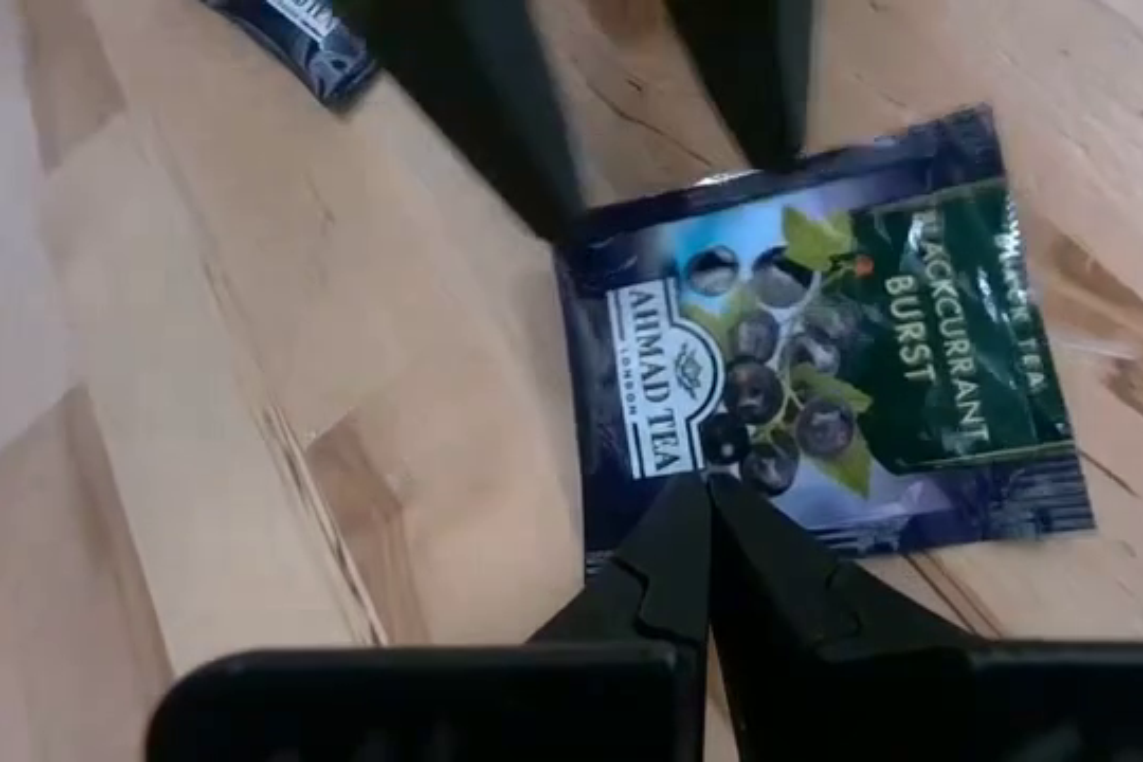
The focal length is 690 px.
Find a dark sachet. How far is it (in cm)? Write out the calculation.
Location: (809, 348)
Edge pixels: (579, 431), (1039, 316)
Span in the image = sqrt((1039 - 579)**2 + (431 - 316)**2) = 474 px
Physical span ~ 7.4 cm
Distance from the camera = focal length * physical span / span in the image = 690 * 7.4 / 474 = 10.8 cm
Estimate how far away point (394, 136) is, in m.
0.148
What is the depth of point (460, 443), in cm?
12.5
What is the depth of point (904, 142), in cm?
11.3
